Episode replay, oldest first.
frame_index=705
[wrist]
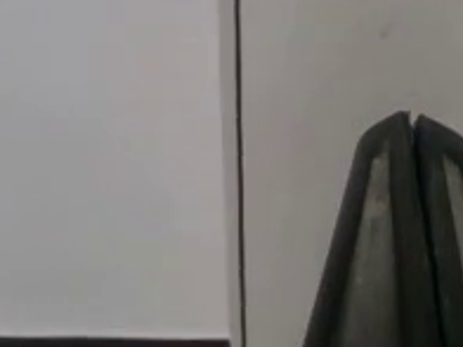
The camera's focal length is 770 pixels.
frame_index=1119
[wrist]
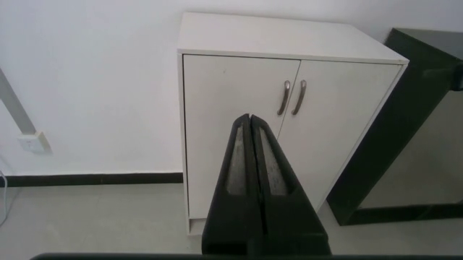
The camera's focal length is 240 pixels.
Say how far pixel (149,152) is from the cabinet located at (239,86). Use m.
They're about 0.284m apart.
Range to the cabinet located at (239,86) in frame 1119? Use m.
Its depth is about 0.237m.
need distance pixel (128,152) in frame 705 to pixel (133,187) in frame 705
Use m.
Estimated: 0.023m.
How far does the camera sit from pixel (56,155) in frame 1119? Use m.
It's 0.436m away.
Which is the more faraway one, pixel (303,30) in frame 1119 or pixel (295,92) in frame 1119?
Pixel (303,30) in frame 1119 is deeper.
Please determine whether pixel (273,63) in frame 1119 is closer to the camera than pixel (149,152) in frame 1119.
yes
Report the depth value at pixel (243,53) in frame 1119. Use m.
I'd estimate 0.215m.
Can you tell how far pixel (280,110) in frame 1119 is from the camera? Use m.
About 0.259m from the camera.
